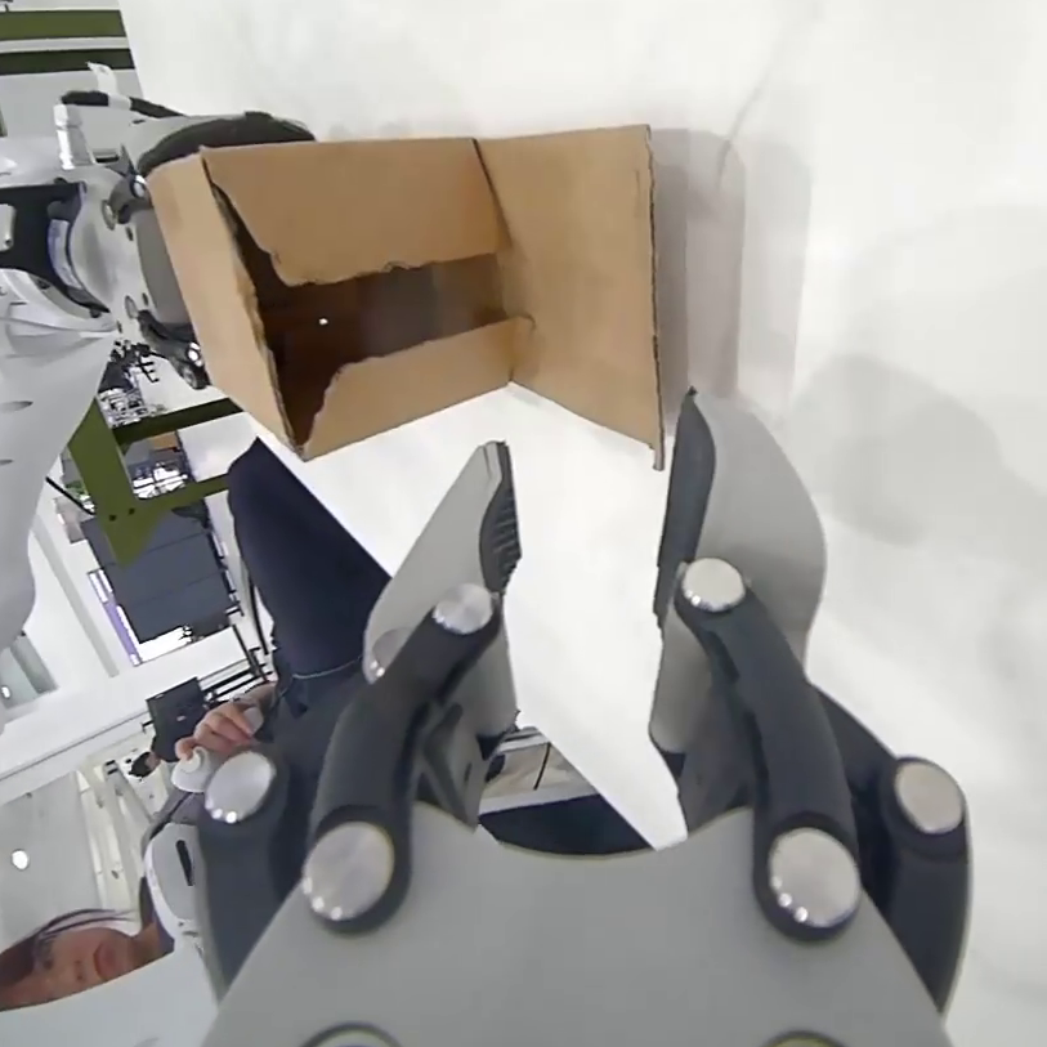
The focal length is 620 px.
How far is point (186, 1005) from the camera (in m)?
0.313
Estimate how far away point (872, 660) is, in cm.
14.9
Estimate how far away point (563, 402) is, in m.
0.191
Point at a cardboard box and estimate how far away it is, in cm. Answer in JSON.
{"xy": [365, 268], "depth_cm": 16.6}
